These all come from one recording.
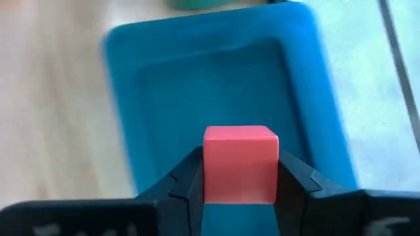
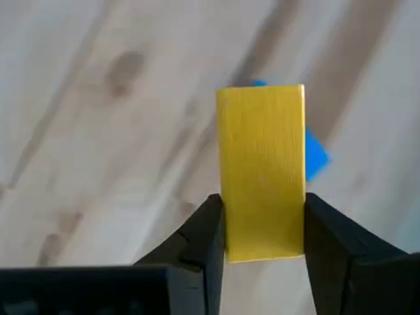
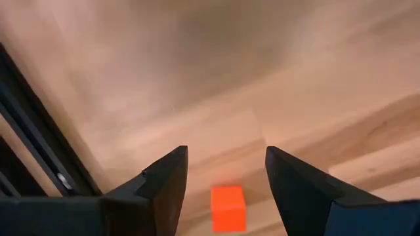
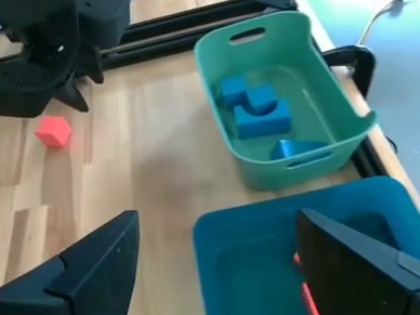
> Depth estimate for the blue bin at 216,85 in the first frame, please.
About 0.245 m.
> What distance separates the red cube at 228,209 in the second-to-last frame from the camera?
About 0.193 m.
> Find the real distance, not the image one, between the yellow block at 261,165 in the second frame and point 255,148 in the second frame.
About 0.006 m.
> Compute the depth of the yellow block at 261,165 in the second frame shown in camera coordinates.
About 0.092 m.
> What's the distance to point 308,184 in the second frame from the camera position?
About 0.214 m.
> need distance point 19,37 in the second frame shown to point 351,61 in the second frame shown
About 0.230 m.
